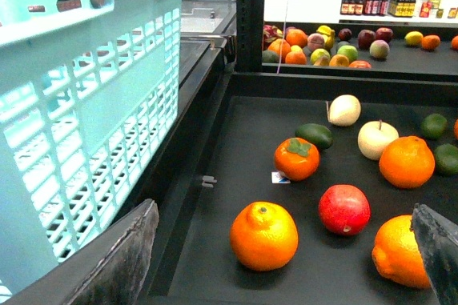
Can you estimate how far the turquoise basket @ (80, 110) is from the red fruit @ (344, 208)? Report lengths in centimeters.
40.5 centimeters
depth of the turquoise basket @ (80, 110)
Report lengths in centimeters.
23.8 centimeters
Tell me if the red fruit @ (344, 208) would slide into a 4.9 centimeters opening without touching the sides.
no
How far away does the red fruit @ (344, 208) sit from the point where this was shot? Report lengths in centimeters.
50.9 centimeters
